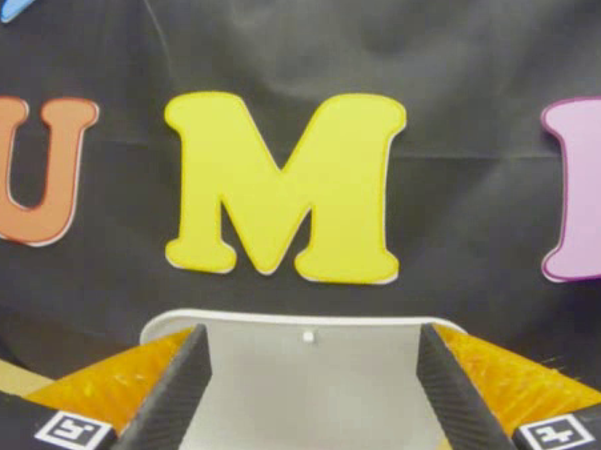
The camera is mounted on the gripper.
Input: which is deeper the point at 249,445 or the point at 99,288
Output: The point at 99,288 is deeper.
Input: which is deeper the point at 157,413 or the point at 101,17
Output: The point at 101,17 is deeper.
Input: which is deeper the point at 452,413 or the point at 431,0
Output: The point at 431,0 is deeper.
Input: Could you estimate how far the point at 493,172 is from the camera?
Output: Roughly 21.3 inches.
Input: What is the Euclidean distance between the point at 99,288 and the point at 157,413?
Output: That's roughly 25.4 inches.
Input: need distance the point at 431,0 to the point at 249,445
Output: roughly 25.4 inches
Input: How far is it from the point at 452,413 over to the point at 493,172?
Output: 19.8 inches
